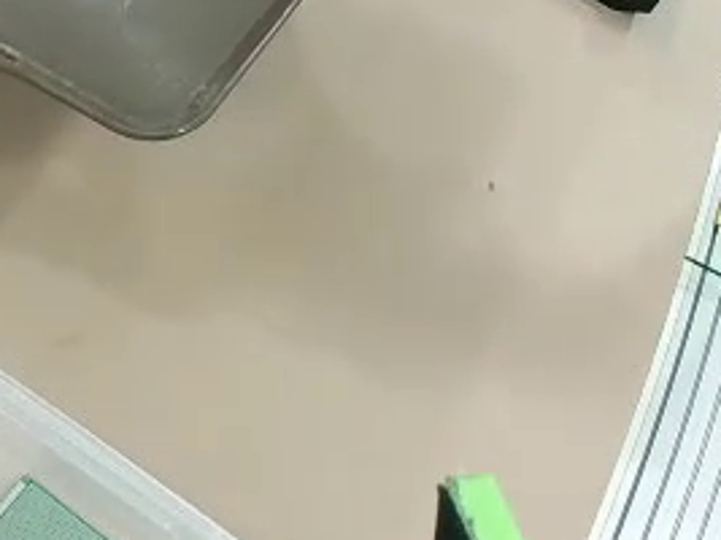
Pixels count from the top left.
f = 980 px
nearer the camera? the surface at [166, 298] or the surface at [614, 195]
The surface at [166, 298]
In this picture, how far from the camera is the surface at [28, 403]? Measure in inches.
Approximately 20.9 in
Which has the larger depth value, the surface at [679, 214] or the surface at [409, 525]?
The surface at [679, 214]
What depth would a depth sensor at the camera report for the surface at [271, 403]? Measure in inches.
Approximately 26.8 in
I want to know how far the surface at [446, 336] is from the camera. Measure in inches.
Approximately 29.2 in
